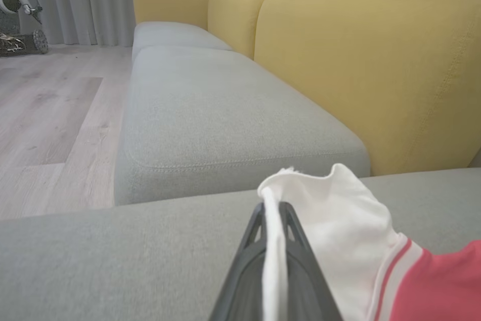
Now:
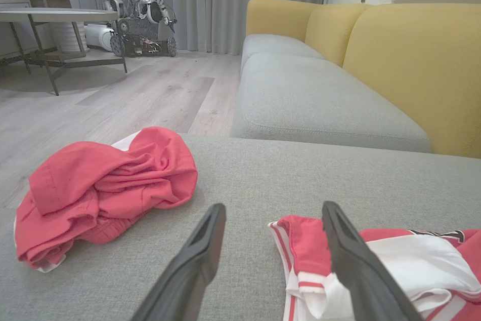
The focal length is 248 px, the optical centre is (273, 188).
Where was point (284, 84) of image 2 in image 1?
[184, 93]
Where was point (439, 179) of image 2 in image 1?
[422, 243]
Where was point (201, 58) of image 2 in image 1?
[83, 53]
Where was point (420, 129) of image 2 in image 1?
[356, 136]
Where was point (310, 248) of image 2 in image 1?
out of view
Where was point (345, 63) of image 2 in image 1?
[256, 54]
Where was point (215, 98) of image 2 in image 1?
[105, 106]
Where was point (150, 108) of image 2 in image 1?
[10, 130]
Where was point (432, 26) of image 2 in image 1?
[350, 12]
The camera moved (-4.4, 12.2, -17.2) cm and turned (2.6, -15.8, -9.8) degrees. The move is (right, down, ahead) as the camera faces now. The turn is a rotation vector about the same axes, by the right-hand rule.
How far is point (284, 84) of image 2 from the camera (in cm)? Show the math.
Same point in image 1: (184, 93)
Lens distortion: small
Without the rotation = (184, 93) rotated by (-2.6, 15.8, 9.8) degrees = (272, 103)
Parallax in y = 103 − 84 = 19 px
Pixels from centre = 103 − 188 = -85 px
Depth = (focal length × move down − pixels from centre × move ahead) ÷ parallax = (248 × 12.2 − (-85) × (-17.2)) ÷ 19 = (3025.6 − 1462) ÷ 19 = 1563.6 ÷ 19 = 82.3 cm
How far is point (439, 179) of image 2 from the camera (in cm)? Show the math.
Same point in image 1: (422, 243)
Lens distortion: small
Without the rotation = (422, 243) rotated by (-2.6, 15.8, 9.8) degrees = (523, 308)
Parallax in y = 308 − 179 = 129 px
Pixels from centre = 308 − 188 = 120 px
Depth = (focal length × move down − pixels from centre × move ahead) ÷ parallax = (248 × 12.2 − 120 × (-17.2)) ÷ 129 = (3025.6 − (-2064)) ÷ 129 = 5089.6 ÷ 129 = 39.5 cm
